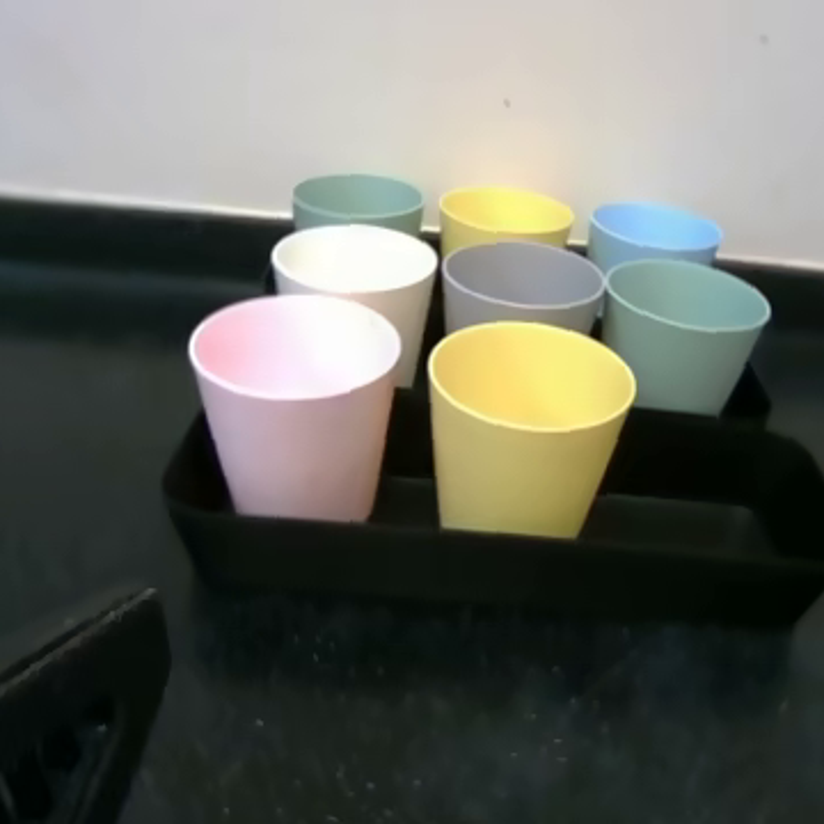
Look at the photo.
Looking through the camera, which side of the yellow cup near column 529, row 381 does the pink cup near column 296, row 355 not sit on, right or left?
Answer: right
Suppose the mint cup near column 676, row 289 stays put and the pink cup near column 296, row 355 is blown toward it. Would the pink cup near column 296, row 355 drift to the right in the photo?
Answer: yes
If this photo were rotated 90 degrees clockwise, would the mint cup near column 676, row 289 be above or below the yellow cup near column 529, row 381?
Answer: below
